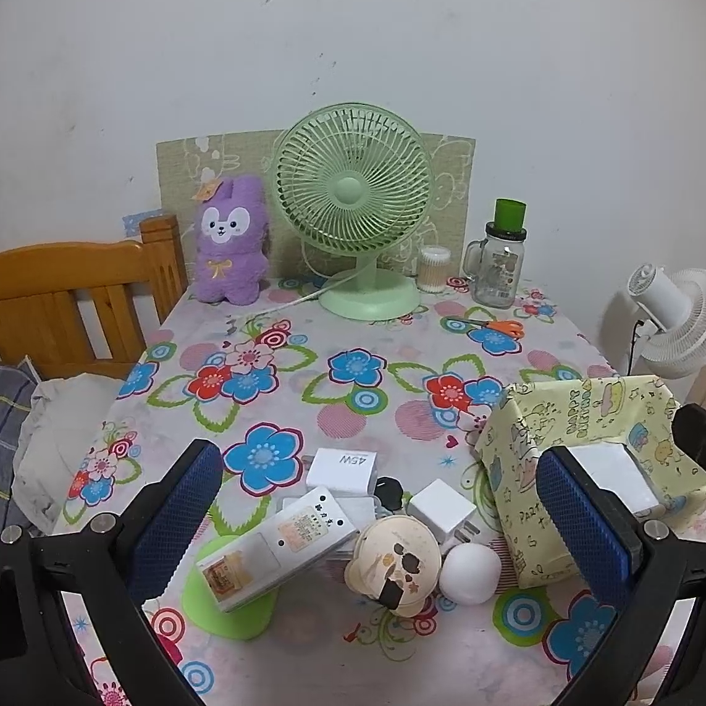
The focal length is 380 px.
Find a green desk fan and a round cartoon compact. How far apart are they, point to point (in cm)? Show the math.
Green desk fan: pixel (353, 225), depth ≈ 48.0 cm
Round cartoon compact: pixel (395, 564), depth ≈ 23.8 cm
Gap across the image ≈ 31.1 cm
Depth gap = 48.0 - 23.8 = 24.2 cm
Distance = √(gap across the image² + depth gap²) = √(31.1² + 24.2²) = 39.4 cm
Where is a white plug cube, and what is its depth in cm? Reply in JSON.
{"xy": [444, 512], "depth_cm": 28.3}
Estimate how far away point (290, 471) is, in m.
0.340
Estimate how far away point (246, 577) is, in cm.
21.2
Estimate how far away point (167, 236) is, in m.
0.601
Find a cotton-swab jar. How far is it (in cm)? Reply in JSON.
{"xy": [435, 269], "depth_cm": 66.8}
